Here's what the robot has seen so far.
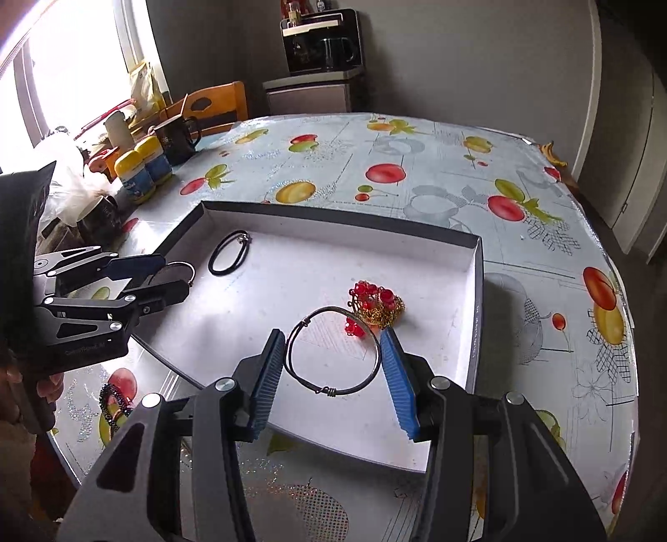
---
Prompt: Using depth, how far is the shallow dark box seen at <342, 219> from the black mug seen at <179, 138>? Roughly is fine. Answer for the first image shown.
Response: about 52 cm

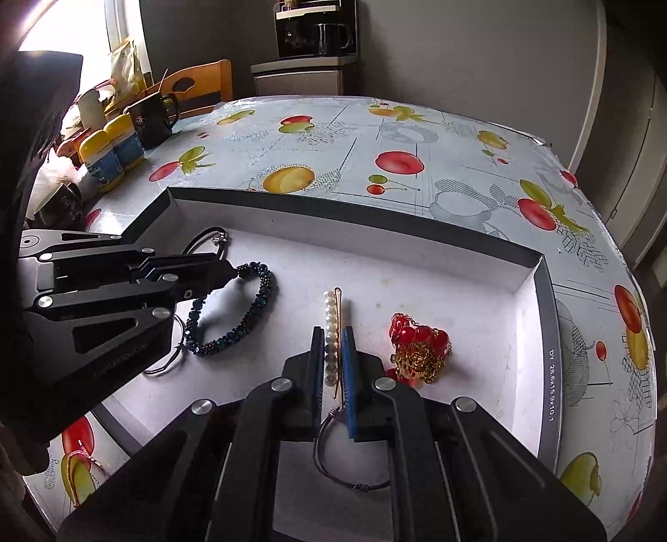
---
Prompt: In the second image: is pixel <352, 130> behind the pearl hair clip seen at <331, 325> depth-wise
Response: yes

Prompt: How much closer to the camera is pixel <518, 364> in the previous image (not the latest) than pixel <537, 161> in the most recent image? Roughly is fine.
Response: 15 cm

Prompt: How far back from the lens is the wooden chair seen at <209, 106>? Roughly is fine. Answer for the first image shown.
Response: about 66 cm

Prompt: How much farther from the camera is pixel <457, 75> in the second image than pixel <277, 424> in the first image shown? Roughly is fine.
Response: 68 cm

